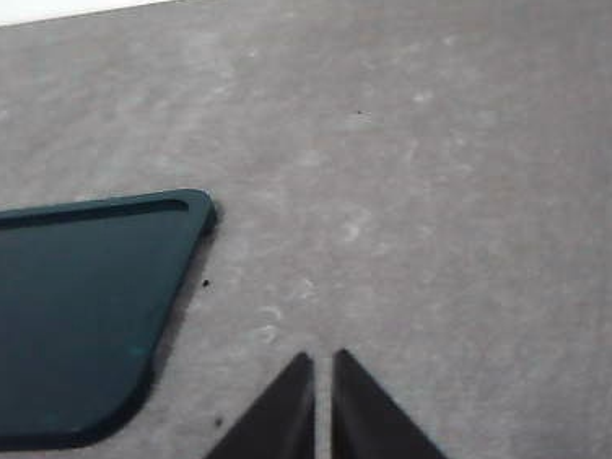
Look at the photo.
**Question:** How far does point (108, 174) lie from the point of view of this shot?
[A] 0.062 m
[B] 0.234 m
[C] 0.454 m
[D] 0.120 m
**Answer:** [C]

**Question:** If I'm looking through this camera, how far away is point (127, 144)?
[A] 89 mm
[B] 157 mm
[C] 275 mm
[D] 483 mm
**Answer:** [D]

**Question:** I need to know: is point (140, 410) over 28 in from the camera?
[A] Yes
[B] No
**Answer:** [B]

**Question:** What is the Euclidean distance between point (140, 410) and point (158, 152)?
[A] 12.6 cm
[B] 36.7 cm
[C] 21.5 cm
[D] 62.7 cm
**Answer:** [C]

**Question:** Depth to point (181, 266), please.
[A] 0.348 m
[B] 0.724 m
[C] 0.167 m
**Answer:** [A]

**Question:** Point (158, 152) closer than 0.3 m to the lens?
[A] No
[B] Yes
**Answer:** [A]

